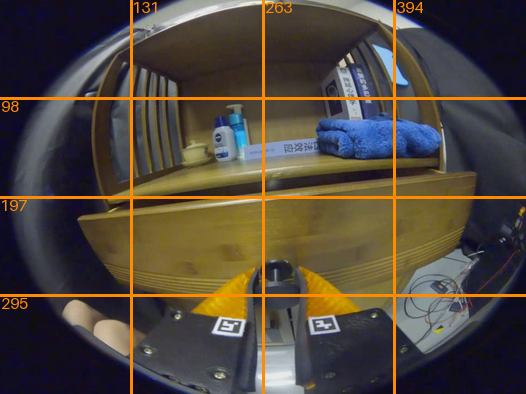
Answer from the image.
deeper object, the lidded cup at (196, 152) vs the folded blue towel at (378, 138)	The lidded cup
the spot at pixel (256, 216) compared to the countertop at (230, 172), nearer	The spot at pixel (256, 216)
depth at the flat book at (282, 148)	0.359 m
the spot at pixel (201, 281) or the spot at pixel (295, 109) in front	The spot at pixel (201, 281)
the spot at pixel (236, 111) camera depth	0.442 m
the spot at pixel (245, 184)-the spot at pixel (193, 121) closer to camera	The spot at pixel (245, 184)
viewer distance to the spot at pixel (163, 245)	0.146 m
